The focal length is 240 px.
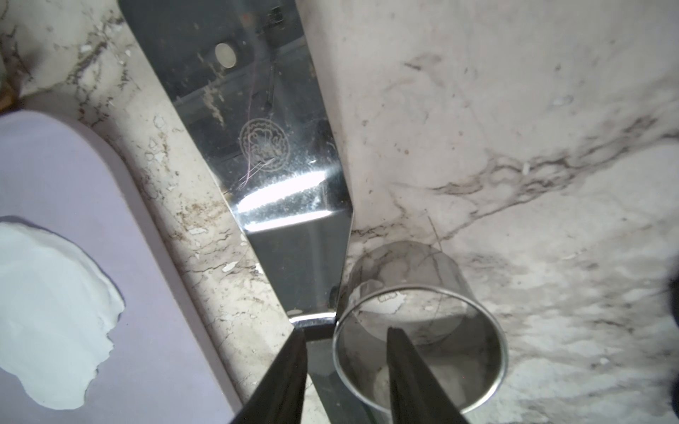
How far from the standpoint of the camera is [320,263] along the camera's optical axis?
0.404 feet

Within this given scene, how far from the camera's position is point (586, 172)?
0.321ft

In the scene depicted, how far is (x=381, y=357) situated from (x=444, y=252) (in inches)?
2.55

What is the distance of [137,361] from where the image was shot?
176mm

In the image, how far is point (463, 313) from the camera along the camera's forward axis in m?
0.13

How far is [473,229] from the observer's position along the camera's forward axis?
112 millimetres

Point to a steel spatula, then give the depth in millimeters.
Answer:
[279, 146], 106 millimeters

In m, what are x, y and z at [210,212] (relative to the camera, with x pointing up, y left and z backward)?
(-0.001, 0.070, -0.127)

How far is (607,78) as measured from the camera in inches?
3.42

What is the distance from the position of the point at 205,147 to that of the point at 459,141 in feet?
0.36

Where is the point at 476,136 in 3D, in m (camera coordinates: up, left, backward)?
(0.029, -0.056, -0.099)

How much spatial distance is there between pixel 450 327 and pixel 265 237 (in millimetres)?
112

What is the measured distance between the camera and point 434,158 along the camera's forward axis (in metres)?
0.10

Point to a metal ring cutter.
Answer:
(404, 263)

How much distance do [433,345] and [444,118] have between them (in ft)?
0.37

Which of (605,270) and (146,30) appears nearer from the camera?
(146,30)

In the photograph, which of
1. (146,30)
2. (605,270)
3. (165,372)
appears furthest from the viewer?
(165,372)

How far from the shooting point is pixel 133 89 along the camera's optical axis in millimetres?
111

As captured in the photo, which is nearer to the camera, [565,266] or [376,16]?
[376,16]
